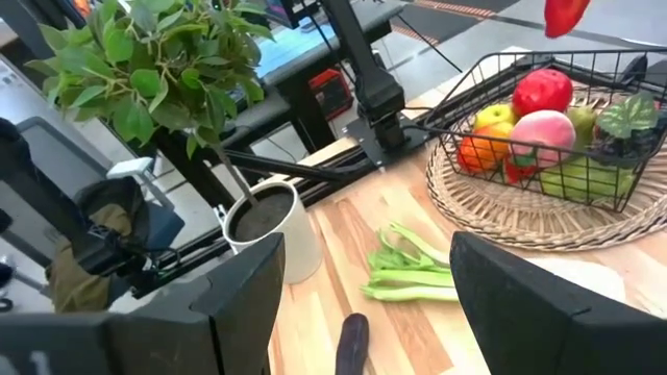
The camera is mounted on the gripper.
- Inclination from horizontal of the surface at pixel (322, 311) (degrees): 0
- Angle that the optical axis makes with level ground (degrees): 37
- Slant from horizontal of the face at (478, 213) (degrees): 3
